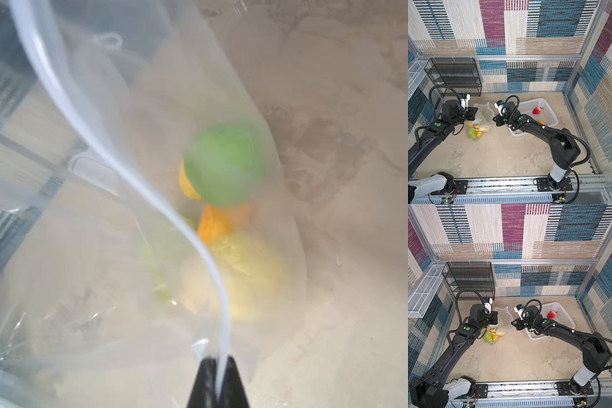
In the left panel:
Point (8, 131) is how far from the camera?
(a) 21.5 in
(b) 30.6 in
(a) 21.5 in

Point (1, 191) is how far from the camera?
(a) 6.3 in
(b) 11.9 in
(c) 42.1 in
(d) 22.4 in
(d) 22.4 in

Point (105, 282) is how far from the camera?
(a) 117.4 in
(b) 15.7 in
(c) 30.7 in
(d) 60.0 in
(b) 15.7 in

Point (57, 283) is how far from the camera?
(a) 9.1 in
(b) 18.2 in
(b) 18.2 in

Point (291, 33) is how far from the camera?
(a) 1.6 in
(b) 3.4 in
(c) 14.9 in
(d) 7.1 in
(c) 14.9 in

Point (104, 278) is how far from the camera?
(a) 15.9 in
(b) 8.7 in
(a) 15.9 in

